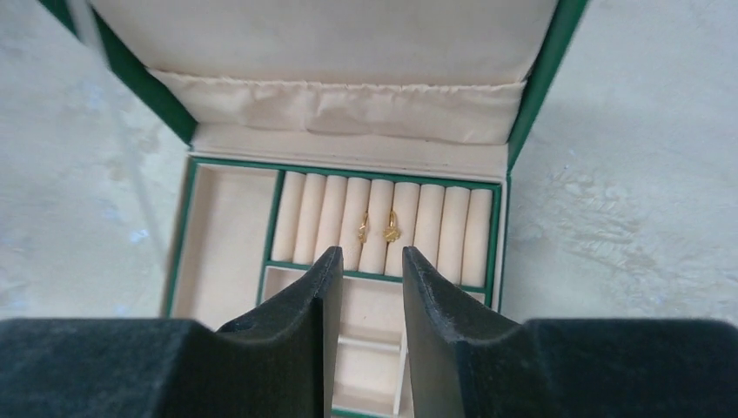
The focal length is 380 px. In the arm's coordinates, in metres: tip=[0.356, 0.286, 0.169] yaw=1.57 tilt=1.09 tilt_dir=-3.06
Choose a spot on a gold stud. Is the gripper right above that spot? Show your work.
Gold stud: pixel (392, 234)
Where the gripper would land: (404, 270)
Error right in the picture ≈ -0.002 m
Error up in the picture ≈ 0.020 m
Picture right, in the arm's axes = (cos(yaw), sin(yaw)) = (cos(1.57), sin(1.57)) = (0.001, 1.000)
Picture up, in the arm's axes = (-sin(yaw), cos(yaw)) = (-1.000, 0.001)
Move = error right × picture right + error up × picture up = -0.002 × (0.001, 1.000) + 0.020 × (-1.000, 0.001) = (-0.020, -0.002) m
Target = tip + move = (0.356, 0.286) + (-0.020, -0.002) = (0.336, 0.284) m
Length of the move = √((-0.020)² + (-0.002)²) = 0.02010 m
Lined up (within 0.02 m)? 0.02010 ≥ 0.02, so no
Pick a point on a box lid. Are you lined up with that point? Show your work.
Box lid: pixel (434, 70)
Where the gripper would land: (404, 270)
Error right in the picture ≈ 0.027 m
Error up in the picture ≈ 0.094 m
Picture right, in the arm's axes = (cos(yaw), sin(yaw)) = (cos(1.57), sin(1.57)) = (0.001, 1.000)
Picture up, in the arm's axes = (-sin(yaw), cos(yaw)) = (-1.000, 0.001)
Move = error right × picture right + error up × picture up = 0.027 × (0.001, 1.000) + 0.094 × (-1.000, 0.001) = (-0.094, 0.027) m
Target = tip + move = (0.356, 0.286) + (-0.094, 0.027) = (0.262, 0.313) m
Length of the move = √((-0.094)² + 0.027²) = 0.098 m
Lined up (within 0.02 m)? 0.098 ≥ 0.02, so no
